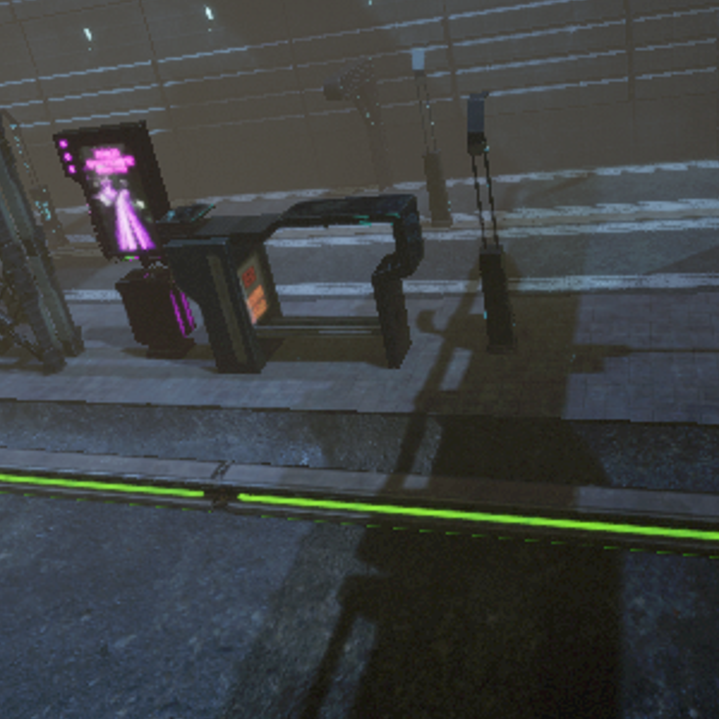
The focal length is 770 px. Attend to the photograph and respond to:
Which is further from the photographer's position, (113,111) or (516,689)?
(113,111)

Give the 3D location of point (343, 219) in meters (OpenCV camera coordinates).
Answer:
(-0.32, -3.03, 15.84)

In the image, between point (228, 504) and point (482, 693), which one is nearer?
point (482, 693)

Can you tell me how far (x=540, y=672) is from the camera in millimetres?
11856

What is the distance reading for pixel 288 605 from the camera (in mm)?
13844

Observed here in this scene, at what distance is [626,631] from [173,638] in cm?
731

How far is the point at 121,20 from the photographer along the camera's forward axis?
2907cm

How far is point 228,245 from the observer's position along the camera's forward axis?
1704 cm

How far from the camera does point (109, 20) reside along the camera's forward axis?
29.2 metres

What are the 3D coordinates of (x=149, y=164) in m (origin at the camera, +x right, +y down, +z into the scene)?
(-4.85, -4.61, 17.34)

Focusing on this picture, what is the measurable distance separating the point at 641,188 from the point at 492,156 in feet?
18.8

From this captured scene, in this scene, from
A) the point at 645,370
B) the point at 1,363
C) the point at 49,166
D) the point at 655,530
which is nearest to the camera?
the point at 655,530

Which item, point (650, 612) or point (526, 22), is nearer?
point (650, 612)

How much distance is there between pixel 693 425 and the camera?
46.2 feet

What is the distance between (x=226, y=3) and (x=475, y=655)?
79.8ft

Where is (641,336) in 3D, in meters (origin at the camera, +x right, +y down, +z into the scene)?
(6.15, -0.61, 16.75)

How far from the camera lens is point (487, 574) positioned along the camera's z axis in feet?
44.5

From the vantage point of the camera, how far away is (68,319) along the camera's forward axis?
819 inches

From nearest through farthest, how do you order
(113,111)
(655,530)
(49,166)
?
(655,530) < (113,111) < (49,166)

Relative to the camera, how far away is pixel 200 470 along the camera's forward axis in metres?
16.3

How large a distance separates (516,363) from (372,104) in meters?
13.9

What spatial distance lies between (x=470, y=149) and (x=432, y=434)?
5.82m

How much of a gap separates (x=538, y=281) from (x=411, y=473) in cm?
742
